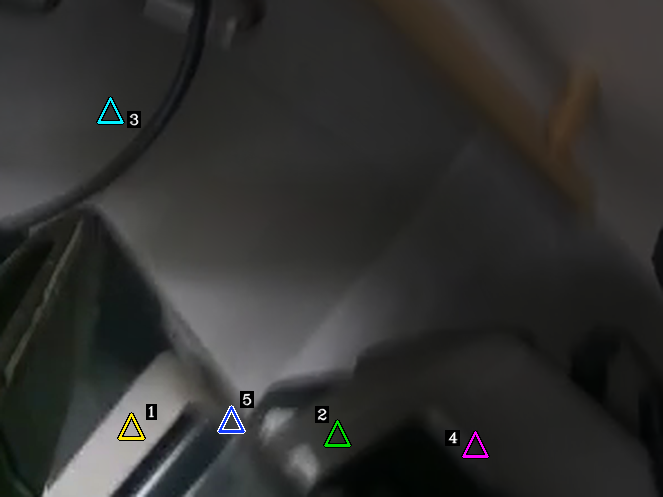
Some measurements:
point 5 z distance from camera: 50.5 cm
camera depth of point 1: 51.0 cm
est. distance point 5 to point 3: 38.6 cm
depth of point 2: 76.6 cm
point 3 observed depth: 74.8 cm
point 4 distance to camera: 69.1 cm
